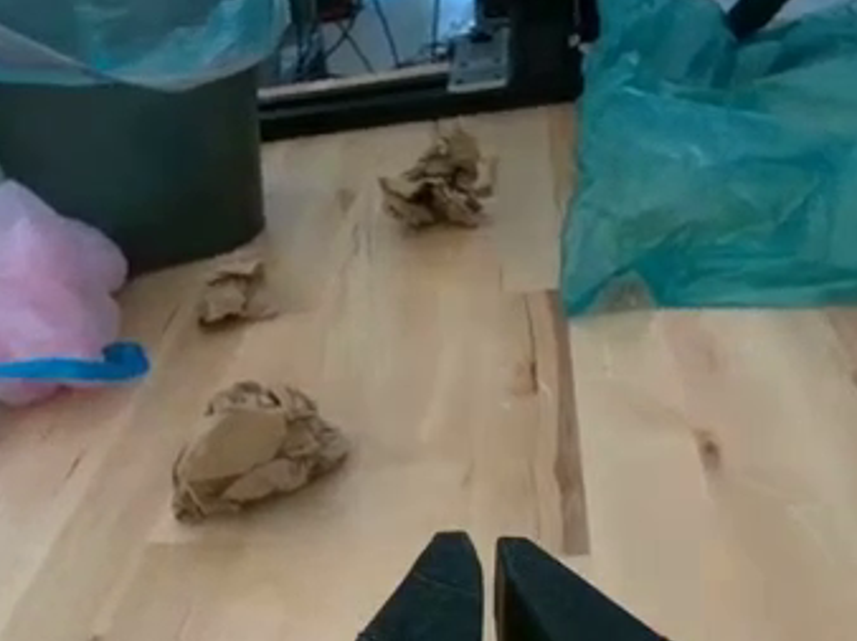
the trash seen at (267,444) span across (meters) = 0.060
Distance (the trash seen at (267,444), the bag seen at (166,31)) (meters) = 0.261
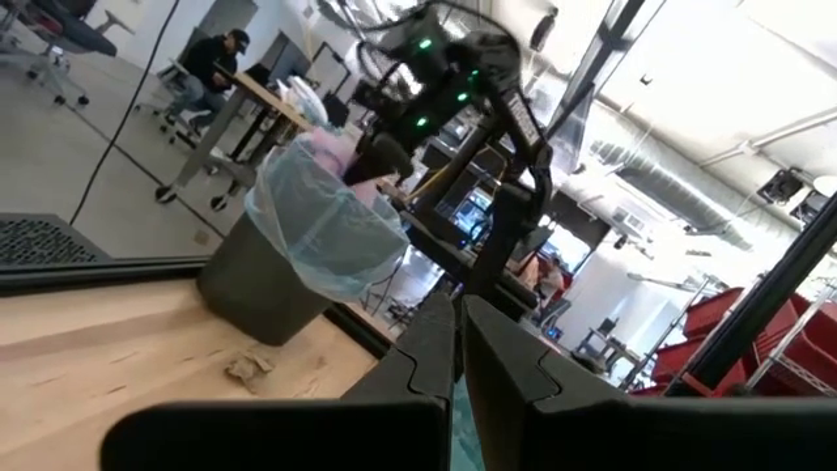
the bag seen at (341,241) span across (meters) = 0.112
